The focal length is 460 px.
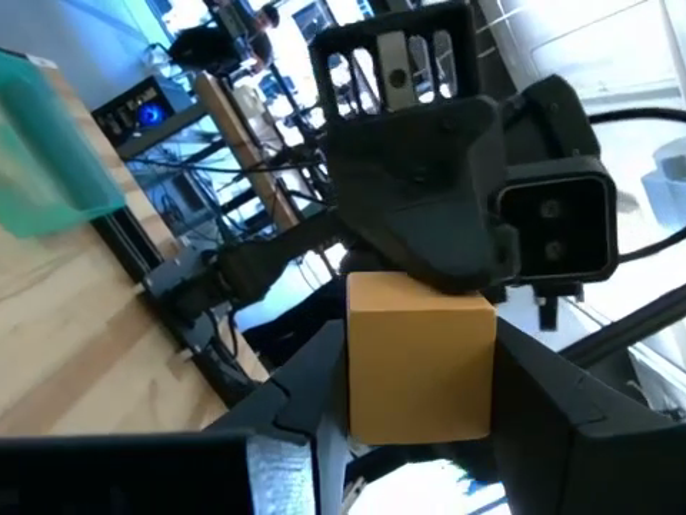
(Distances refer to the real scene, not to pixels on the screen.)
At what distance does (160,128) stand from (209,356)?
1433 mm

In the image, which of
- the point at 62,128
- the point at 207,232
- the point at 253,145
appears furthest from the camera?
the point at 207,232

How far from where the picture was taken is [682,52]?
103.89 inches

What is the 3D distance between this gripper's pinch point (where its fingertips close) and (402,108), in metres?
0.09

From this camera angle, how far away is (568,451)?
0.06 m

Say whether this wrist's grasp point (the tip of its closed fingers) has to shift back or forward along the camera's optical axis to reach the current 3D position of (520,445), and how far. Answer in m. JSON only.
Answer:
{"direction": "back", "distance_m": 0.032}

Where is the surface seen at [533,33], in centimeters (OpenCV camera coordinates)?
(166.8, -195.4, 396.1)

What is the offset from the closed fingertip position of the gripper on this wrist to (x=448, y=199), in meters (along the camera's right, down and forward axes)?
(0.013, -0.036, 0.019)

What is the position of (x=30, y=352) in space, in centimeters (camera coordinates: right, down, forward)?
(-27.7, 8.5, 42.1)

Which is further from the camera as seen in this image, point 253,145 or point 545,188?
point 253,145

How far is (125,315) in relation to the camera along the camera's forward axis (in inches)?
22.62

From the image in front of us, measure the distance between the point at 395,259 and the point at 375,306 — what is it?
0.03 metres

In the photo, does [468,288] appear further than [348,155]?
No

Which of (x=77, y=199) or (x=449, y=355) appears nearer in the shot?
(x=449, y=355)

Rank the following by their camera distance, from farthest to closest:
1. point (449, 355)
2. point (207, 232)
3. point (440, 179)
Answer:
point (207, 232)
point (440, 179)
point (449, 355)

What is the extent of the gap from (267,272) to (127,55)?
3736mm

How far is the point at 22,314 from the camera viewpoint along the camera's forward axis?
17.06 inches

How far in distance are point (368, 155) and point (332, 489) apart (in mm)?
100

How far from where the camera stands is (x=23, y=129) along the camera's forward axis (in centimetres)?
55.7

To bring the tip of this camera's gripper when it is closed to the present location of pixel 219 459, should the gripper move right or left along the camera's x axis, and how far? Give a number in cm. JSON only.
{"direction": "left", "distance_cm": 2.6}

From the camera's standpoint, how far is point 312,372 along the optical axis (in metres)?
0.08

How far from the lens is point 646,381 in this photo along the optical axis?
156.04 inches

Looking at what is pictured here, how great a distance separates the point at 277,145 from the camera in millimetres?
2284

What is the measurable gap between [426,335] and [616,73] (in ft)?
13.13

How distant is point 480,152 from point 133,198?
703 millimetres

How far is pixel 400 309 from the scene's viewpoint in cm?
9.2

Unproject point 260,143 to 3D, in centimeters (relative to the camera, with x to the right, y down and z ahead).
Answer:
(-36.0, -50.1, 207.1)
